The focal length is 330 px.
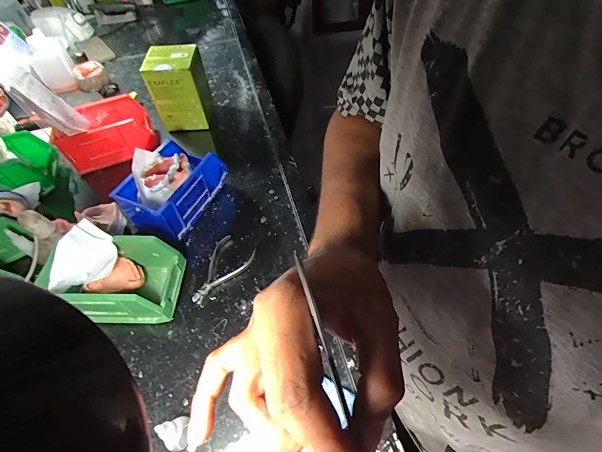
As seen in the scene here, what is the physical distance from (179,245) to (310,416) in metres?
0.467

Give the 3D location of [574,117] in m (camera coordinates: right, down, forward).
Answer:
(0.113, -0.045, 0.138)

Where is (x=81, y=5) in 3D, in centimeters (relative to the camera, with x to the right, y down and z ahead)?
(-64.5, -64.5, 98.0)

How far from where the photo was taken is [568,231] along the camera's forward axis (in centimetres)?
15.1

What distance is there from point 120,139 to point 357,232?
23.57 inches

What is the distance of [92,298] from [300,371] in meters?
0.391

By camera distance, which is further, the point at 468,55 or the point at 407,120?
the point at 407,120

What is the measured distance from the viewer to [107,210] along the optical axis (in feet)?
1.826

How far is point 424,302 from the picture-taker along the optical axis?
0.243m

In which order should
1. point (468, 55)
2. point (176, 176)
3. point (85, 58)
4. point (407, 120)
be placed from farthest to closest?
point (85, 58), point (176, 176), point (407, 120), point (468, 55)

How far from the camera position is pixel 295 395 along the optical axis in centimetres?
14.4

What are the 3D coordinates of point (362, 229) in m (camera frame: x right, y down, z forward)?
(0.046, 0.002, 0.247)

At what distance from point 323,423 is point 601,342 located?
0.421ft

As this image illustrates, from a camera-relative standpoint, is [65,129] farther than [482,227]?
Yes

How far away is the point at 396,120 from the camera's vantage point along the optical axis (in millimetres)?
248

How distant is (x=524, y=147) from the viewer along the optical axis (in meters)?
0.157

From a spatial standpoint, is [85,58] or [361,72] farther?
[85,58]

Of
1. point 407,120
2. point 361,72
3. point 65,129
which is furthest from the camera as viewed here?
point 65,129

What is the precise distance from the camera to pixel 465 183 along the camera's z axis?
188 millimetres

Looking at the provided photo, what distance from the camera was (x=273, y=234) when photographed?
0.573m

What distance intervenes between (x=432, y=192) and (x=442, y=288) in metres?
0.068

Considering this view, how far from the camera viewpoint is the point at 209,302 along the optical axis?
508 mm

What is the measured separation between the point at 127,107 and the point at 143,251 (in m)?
0.357
